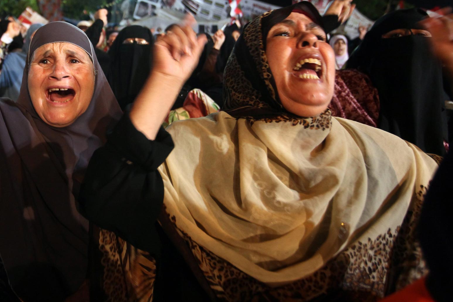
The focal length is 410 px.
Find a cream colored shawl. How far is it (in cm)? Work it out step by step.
Position in the image: (288, 188)
Edge pixels: (166, 191), (428, 181)
Size in the image = √((428 - 166)² + (191 - 181)²) = 262 px
True size ≈ 47.3 cm
Depth = focal length · true size / size in the image = 410 · 47.3 / 262 = 74.0 cm
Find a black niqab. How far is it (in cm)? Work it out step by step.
Position in the image: (405, 81)
Edge pixels: (383, 16), (432, 153)
Size in the image = √((432 - 383)² + (153 - 16)²) = 145 px
True size ≈ 38.0 cm
Depth = focal length · true size / size in the image = 410 · 38.0 / 145 = 107.4 cm
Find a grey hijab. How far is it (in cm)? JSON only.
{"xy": [42, 183], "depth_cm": 82.5}
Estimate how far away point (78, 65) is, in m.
0.92
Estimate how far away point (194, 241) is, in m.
0.71
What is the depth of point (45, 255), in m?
0.81
